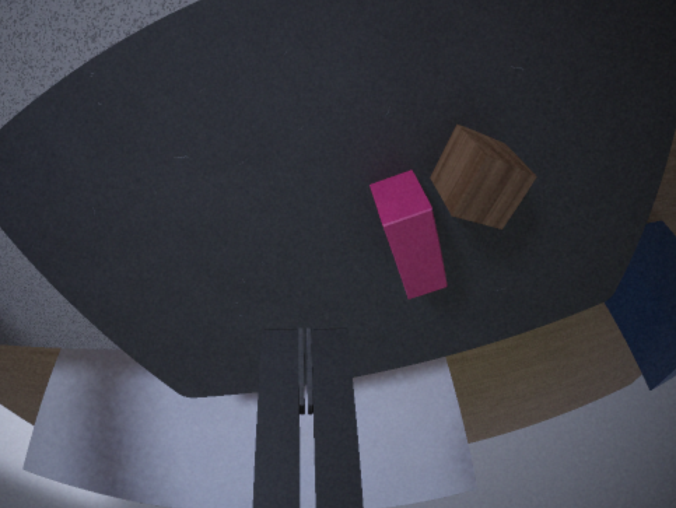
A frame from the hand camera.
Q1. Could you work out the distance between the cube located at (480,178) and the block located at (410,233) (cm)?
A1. approximately 5.5cm

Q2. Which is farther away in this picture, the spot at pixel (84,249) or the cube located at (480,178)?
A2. the spot at pixel (84,249)

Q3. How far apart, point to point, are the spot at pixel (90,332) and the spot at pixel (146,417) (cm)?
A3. approximately 42.0cm

